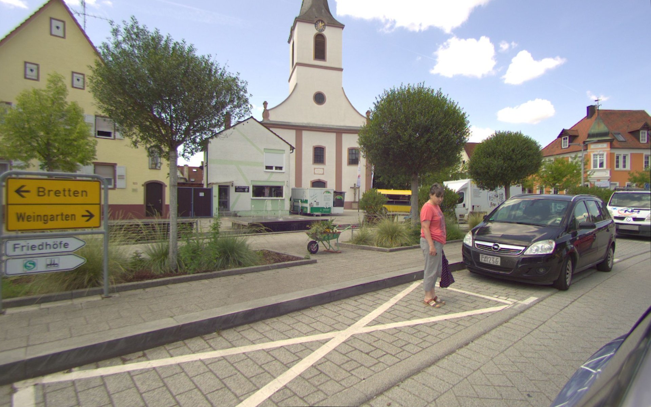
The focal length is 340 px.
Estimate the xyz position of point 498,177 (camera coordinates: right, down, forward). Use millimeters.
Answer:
(7588, -902, 14391)

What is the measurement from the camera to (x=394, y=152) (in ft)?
32.0

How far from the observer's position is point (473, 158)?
1540 cm

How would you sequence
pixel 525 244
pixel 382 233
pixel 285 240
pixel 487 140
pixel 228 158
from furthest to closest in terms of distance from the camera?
pixel 228 158
pixel 487 140
pixel 285 240
pixel 382 233
pixel 525 244

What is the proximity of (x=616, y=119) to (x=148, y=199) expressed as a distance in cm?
5328

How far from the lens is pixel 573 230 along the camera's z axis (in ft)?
18.9

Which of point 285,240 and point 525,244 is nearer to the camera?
point 525,244

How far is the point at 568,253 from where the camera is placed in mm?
5694

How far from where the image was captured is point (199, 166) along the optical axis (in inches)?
1181

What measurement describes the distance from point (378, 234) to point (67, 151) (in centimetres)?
1370

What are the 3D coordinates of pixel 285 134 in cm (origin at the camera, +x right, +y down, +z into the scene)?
(-491, -872, 4664)

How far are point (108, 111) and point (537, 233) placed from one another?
24.0 feet

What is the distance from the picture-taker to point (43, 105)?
1276 centimetres

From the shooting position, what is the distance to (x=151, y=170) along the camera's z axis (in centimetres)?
2281

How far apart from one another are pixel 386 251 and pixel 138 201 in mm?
19675

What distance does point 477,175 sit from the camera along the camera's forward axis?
15.4 m

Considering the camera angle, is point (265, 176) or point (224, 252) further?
point (265, 176)

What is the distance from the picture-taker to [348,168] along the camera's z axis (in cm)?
4902

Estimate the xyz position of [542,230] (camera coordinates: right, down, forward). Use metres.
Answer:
(3.70, 0.50, 5.62)

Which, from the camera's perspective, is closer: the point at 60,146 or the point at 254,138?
the point at 60,146

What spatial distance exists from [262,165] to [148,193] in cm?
938

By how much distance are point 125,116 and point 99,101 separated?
393 mm

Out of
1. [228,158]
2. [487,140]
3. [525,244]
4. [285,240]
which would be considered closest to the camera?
[525,244]
